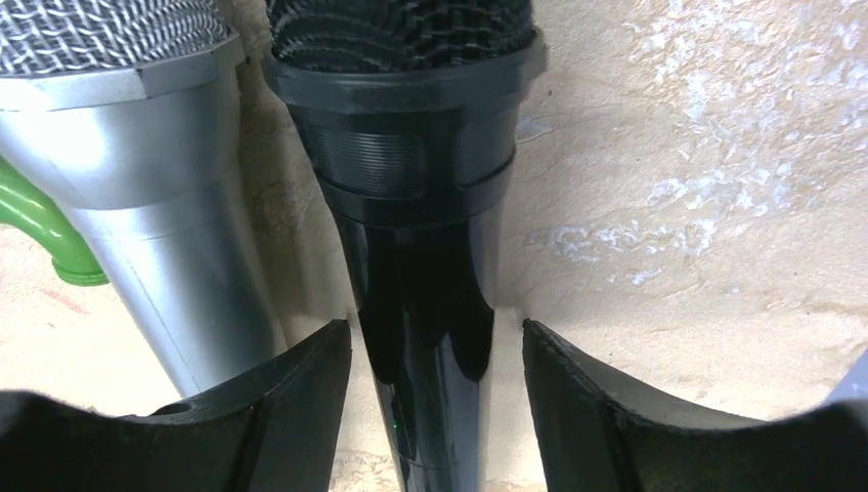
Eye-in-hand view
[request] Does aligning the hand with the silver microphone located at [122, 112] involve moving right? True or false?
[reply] False.
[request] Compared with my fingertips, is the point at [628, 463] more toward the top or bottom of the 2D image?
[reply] The point at [628, 463] is nearer the bottom of the 2D image than the fingertips.
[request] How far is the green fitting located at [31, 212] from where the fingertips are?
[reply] approx 114 mm
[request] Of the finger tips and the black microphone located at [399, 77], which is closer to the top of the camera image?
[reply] The black microphone located at [399, 77] is nearer the top of the camera image than the finger tips.
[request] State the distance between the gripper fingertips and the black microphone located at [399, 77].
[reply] Around 94 mm to the black microphone located at [399, 77].
